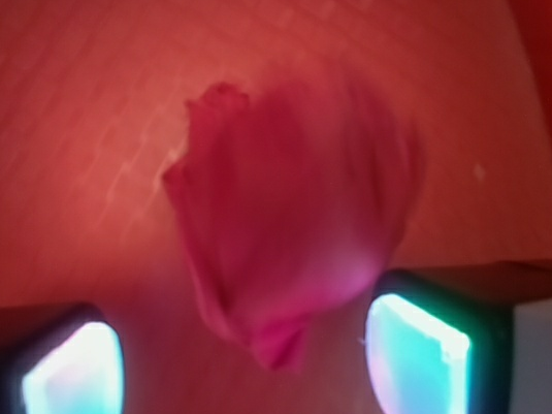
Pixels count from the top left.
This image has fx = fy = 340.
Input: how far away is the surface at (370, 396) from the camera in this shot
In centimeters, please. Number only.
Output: 9.6
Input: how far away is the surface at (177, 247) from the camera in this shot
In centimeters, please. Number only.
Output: 8.7
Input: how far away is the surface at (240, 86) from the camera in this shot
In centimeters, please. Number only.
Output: 9.2
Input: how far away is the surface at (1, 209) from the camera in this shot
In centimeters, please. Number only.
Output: 8.2
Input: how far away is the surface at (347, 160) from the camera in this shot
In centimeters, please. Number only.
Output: 9.6
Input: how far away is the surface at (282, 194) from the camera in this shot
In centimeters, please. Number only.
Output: 9.3
